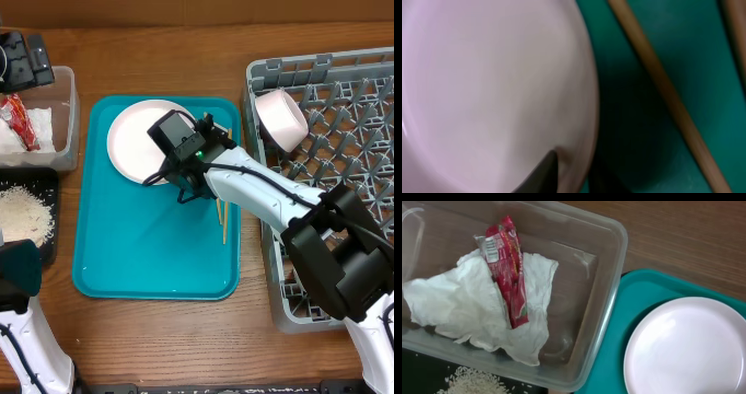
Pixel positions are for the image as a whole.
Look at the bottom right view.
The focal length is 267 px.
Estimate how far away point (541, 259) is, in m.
0.355
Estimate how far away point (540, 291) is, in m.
0.359
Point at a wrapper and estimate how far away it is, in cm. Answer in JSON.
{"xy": [507, 266], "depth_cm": 34.2}
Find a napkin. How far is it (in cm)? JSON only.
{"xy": [467, 307], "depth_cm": 34.8}
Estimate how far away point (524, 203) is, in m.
0.278
